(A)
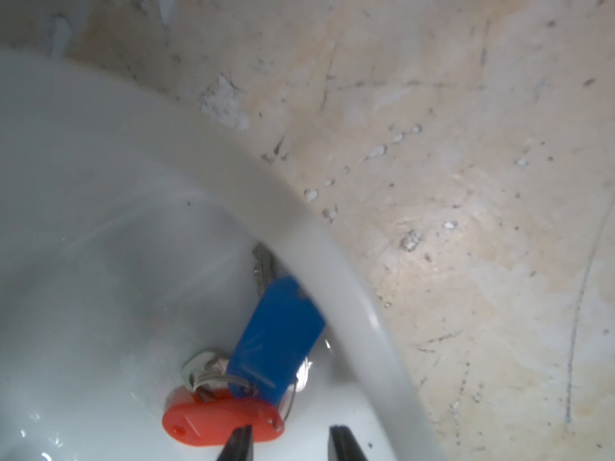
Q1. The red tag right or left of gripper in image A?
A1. left

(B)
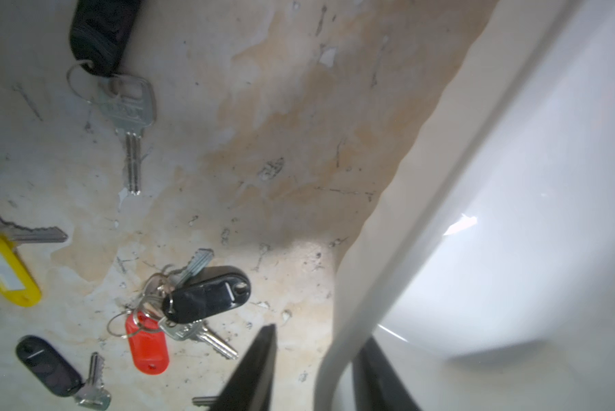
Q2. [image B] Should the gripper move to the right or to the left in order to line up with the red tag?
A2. left

